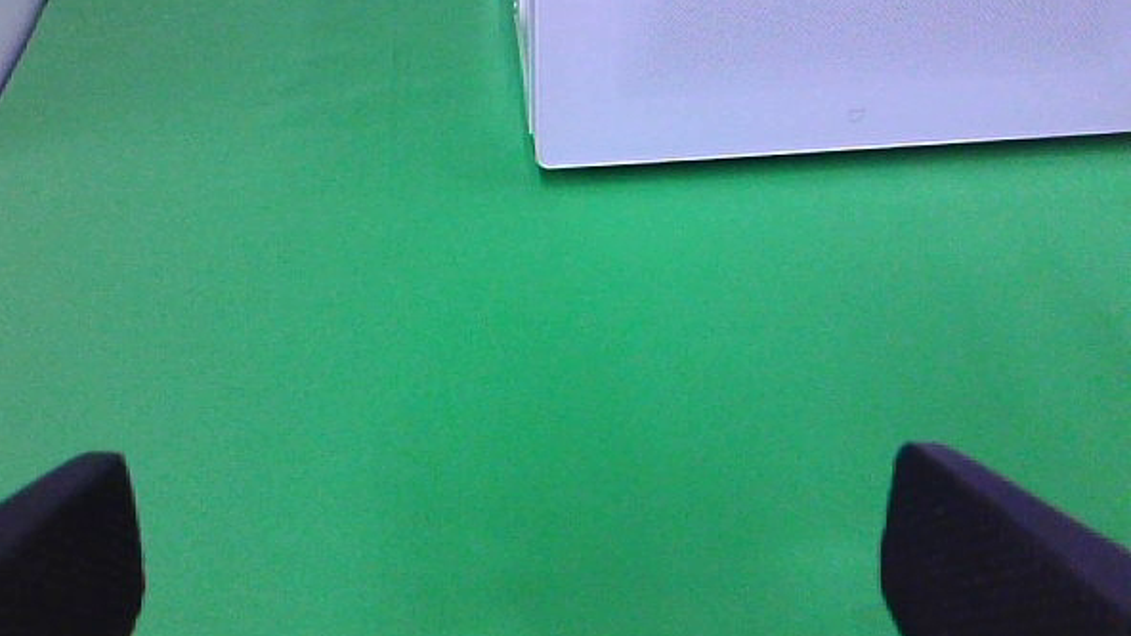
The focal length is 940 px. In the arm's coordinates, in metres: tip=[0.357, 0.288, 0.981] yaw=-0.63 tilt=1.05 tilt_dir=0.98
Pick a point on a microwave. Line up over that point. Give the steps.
Microwave: at (826, 8)
Where the gripper would land: below the image
Offset right in the image ≈ 0.144 m
Offset up in the image ≈ 0.340 m
Image right, in the arm's axes = (cos(yaw), sin(yaw)) = (cos(-0.63), sin(-0.63)) = (0.808, -0.589)
Image up, in the arm's axes = (-sin(yaw), cos(yaw)) = (0.589, 0.808)
Move = offset right * image right + offset up * image up = 0.144 * (0.808, -0.589) + 0.340 * (0.589, 0.808) = (0.317, 0.190) m
New position = tip + move = (0.357, 0.288) + (0.317, 0.190) = (0.674, 0.478) m
Distance to move = sqrt(0.317^2 + 0.190^2) = 0.370 m
Lined up to begin with (within 0.02 m)? 0.370 >= 0.02, so no
